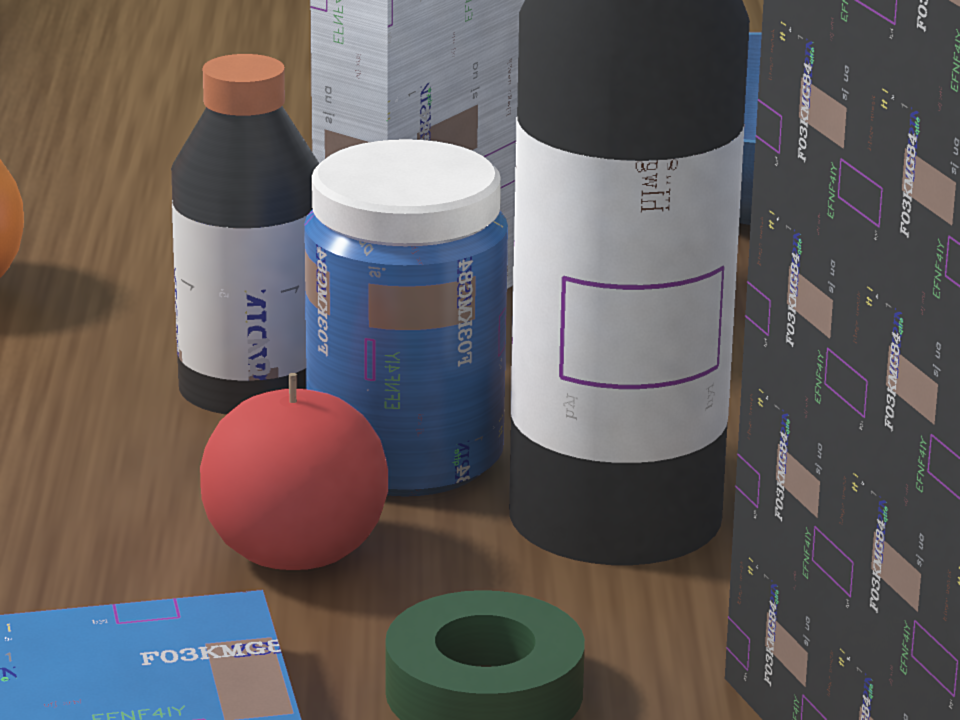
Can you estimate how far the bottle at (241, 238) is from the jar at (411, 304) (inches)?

3.7

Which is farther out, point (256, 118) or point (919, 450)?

point (256, 118)

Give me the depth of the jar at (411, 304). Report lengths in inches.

40.6

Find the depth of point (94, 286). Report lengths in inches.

48.5

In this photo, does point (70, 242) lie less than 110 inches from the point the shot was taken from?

yes

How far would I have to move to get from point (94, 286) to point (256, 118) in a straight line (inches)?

6.8

